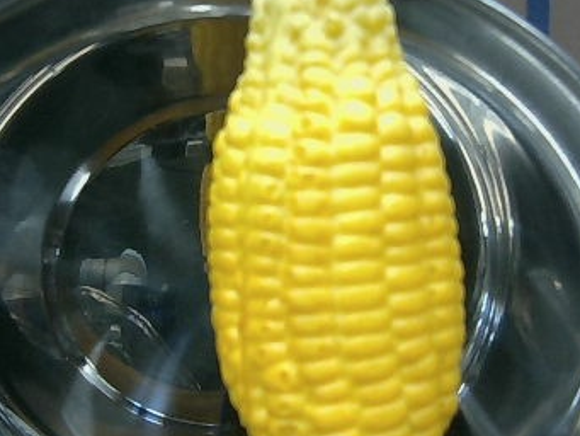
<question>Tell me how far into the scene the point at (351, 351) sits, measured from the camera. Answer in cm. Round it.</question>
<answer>13</answer>
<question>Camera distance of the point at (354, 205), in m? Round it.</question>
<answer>0.12</answer>
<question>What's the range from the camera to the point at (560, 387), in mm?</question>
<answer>251</answer>
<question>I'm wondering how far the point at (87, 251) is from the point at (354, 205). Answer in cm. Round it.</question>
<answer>19</answer>
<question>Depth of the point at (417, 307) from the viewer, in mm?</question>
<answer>127</answer>
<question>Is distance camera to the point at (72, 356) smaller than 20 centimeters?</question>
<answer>No.</answer>
